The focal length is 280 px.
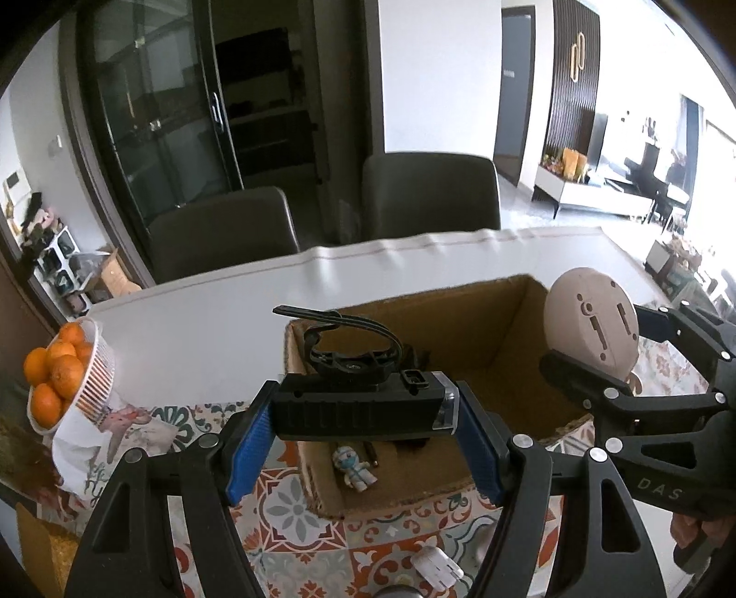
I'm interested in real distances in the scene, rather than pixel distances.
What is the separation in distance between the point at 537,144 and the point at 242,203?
2774mm

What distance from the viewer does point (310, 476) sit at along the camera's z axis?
14.1cm

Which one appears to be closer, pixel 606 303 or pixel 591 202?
pixel 606 303

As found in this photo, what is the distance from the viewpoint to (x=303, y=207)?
7.225 ft

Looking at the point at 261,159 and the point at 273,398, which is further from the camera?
the point at 261,159

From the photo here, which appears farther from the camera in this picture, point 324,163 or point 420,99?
point 324,163

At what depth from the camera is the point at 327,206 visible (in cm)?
161.1

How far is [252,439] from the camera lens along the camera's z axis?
0.079 m

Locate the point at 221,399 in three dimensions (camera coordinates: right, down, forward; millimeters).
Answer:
(-195, 118, 337)

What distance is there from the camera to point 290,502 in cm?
25.0

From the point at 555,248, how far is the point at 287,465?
66.5 centimetres

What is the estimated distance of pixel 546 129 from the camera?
5.847 ft

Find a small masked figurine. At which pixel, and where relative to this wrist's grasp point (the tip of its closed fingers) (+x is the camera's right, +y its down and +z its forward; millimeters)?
(357, 467), offset (-8, 119, 122)

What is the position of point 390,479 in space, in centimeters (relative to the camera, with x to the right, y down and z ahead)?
(2.7, 17.4, 26.0)

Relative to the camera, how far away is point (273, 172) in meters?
2.885

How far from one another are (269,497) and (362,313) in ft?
0.755

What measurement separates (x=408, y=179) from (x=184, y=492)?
2.415ft

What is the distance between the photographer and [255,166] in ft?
8.929

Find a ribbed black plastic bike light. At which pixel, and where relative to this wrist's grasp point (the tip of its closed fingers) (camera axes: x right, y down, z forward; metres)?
(359, 410), offset (-0.002, 0.001, -0.032)
